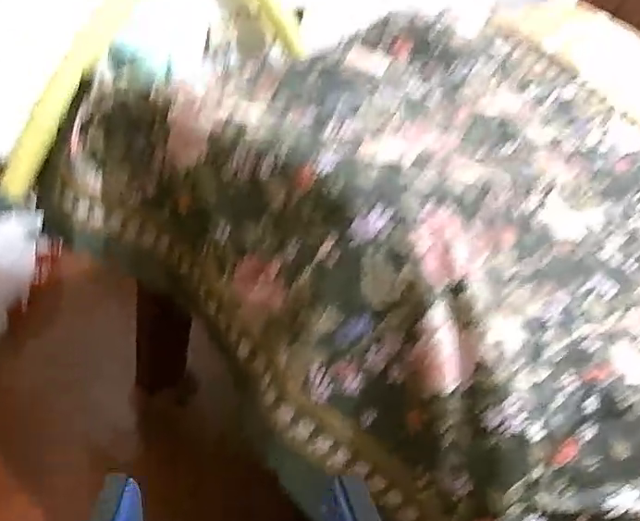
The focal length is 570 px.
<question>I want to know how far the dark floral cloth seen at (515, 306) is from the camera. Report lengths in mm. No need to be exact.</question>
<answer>Estimated at 395 millimeters.</answer>
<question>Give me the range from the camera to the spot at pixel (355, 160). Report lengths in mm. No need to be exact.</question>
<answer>Roughly 439 millimeters.</answer>
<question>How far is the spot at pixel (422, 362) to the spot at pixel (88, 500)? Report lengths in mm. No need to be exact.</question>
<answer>Roughly 522 millimeters in a straight line.</answer>
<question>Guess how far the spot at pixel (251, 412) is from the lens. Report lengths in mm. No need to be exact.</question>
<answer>Approximately 425 millimeters.</answer>
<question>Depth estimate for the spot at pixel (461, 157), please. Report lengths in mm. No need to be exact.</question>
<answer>I'd estimate 505 millimeters.</answer>
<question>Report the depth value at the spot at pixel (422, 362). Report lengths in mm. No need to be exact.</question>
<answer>Maybe 378 millimeters.</answer>
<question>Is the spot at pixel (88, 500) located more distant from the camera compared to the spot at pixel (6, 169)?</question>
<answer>nope</answer>
